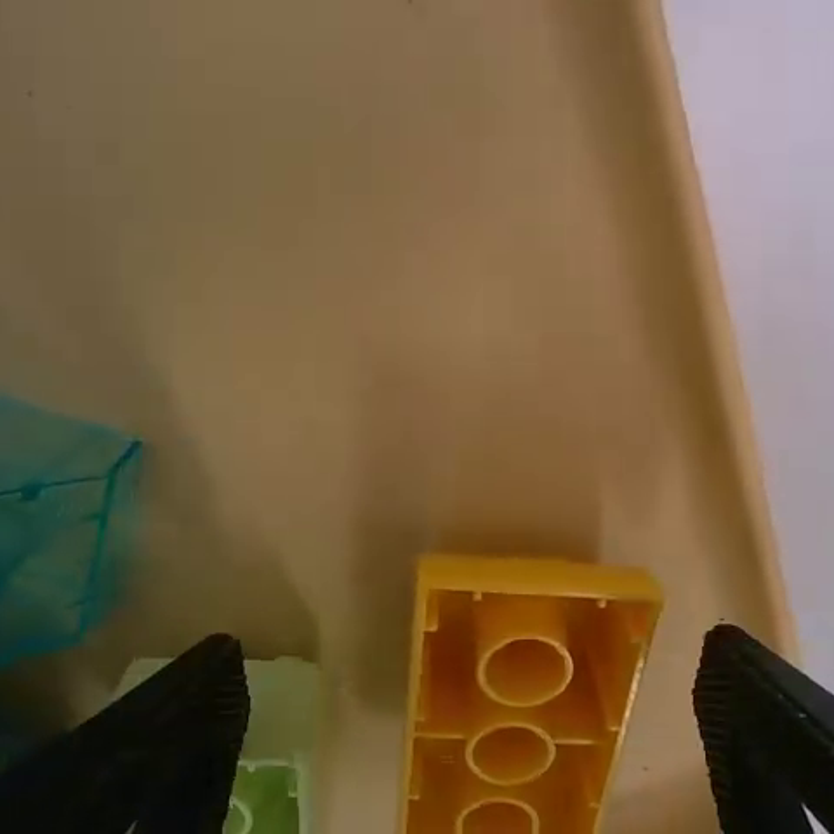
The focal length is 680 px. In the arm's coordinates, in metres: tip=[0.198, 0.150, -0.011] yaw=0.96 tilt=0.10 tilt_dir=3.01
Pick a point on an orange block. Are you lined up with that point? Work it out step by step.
Orange block: pixel (516, 739)
Where the gripper would land: (473, 669)
Gap right in the image ≈ 0.006 m
Gap up in the image ≈ -0.014 m
Image right, in the arm's axes = (cos(yaw), sin(yaw)) = (cos(0.96), sin(0.96)) = (0.574, 0.819)
Image up, in the arm's axes = (-sin(yaw), cos(yaw)) = (-0.819, 0.574)
Move = gap right * image right + gap up * image up = 0.006 * (0.574, 0.819) + (-0.014) * (-0.819, 0.574) = (0.015, -0.003) m
Goal = tip + move = (0.198, 0.150) + (0.015, -0.003) = (0.213, 0.147) m
Distance to move = sqrt(0.015^2 + (-0.003)^2) = 0.015 m
Lined up (within 0.02 m)? 0.015 < 0.02, so yes
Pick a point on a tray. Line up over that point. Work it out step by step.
Tray: pixel (457, 311)
Where the gripper would land: (473, 669)
Gap right in the image ≈ -0.003 m
Gap up in the image ≈ 0.047 m
Image right, in the arm's axes = (cos(yaw), sin(yaw)) = (cos(0.96), sin(0.96)) = (0.574, 0.819)
Image up, in the arm's axes = (-sin(yaw), cos(yaw)) = (-0.819, 0.574)
Move = gap right * image right + gap up * image up = -0.003 * (0.574, 0.819) + 0.047 * (-0.819, 0.574) = (-0.040, 0.025) m
Goal = tip + move = (0.198, 0.150) + (-0.040, 0.025) = (0.158, 0.175) m
Distance to move = sqrt((-0.040)^2 + 0.025^2) = 0.047 m
Lined up to begin with (within 0.02 m)? 0.047 >= 0.02, so no
